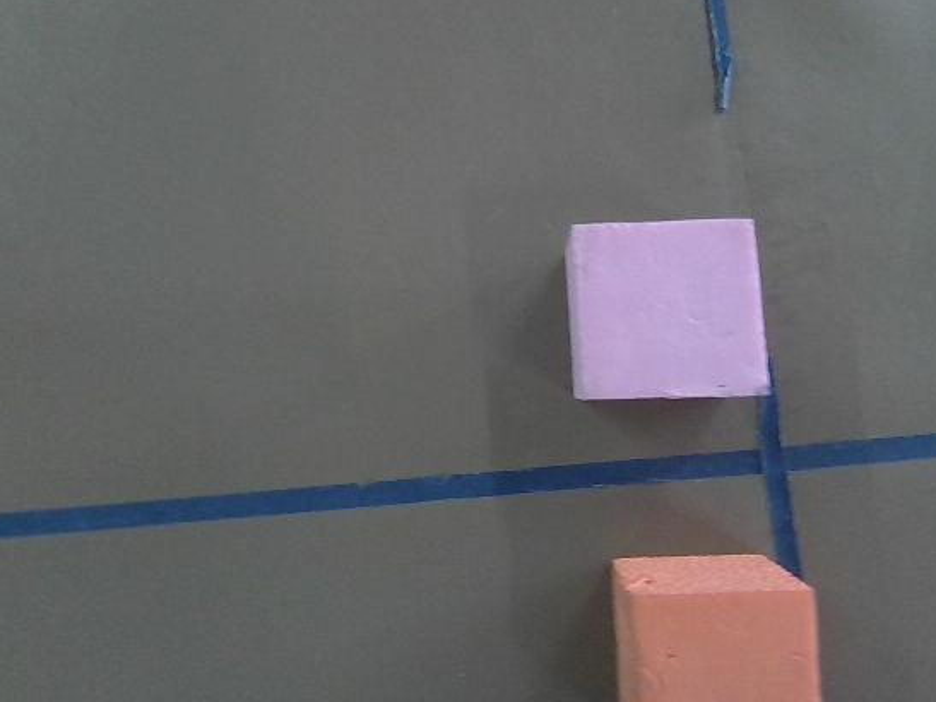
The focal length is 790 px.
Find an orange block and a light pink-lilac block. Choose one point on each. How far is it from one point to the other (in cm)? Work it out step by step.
Orange block: pixel (712, 629), depth ≈ 25.0 cm
Light pink-lilac block: pixel (666, 309), depth ≈ 26.8 cm
Difference across the image ≈ 10.1 cm
Depth difference = 26.8 - 25.0 = 1.8 cm
Straight-line distance = sqrt(difference across the image^2 + depth difference^2) = sqrt(10.1^2 + 1.8^2) = 10.3 cm
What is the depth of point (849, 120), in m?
0.335
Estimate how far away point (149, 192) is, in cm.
33.8
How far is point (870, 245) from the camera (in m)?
0.329
